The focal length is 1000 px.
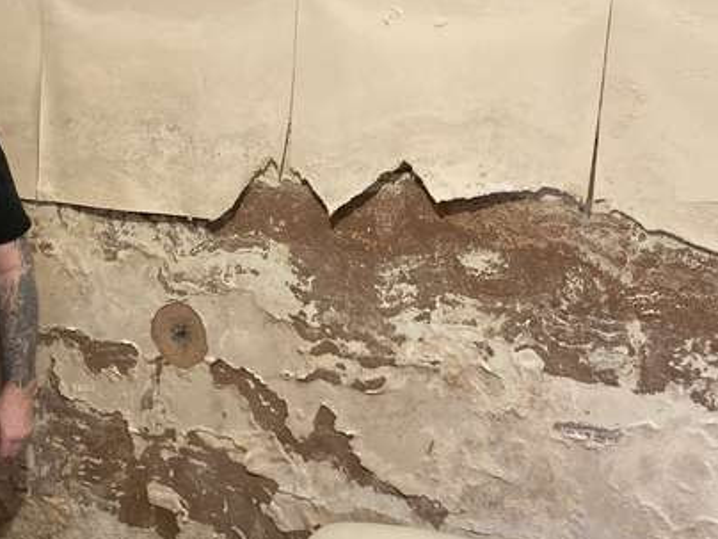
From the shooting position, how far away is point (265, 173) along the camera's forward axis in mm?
1766

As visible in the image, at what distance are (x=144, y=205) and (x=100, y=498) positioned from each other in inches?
24.1

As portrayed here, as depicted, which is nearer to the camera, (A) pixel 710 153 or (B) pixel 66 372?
(A) pixel 710 153

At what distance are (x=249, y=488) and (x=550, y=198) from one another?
770mm

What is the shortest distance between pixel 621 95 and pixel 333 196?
1.62 feet

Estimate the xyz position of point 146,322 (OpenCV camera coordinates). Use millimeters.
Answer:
(-406, 102, 1878)

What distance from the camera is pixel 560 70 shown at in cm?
162

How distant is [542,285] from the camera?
1693 millimetres

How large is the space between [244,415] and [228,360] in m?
0.11

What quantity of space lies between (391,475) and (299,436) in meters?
0.18

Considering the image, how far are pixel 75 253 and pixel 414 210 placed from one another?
67cm

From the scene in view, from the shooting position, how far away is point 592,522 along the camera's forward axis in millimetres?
1737

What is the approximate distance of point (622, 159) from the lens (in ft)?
5.33

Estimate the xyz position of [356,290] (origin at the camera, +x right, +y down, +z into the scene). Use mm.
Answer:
(-6, 37, 1766)

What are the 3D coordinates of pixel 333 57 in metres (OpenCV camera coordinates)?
(-0.04, -0.36, 1.69)

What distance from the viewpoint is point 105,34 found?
5.83ft

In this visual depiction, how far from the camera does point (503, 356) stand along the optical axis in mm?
1727

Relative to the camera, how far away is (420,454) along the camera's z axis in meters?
1.79

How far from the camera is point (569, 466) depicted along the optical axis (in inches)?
68.1
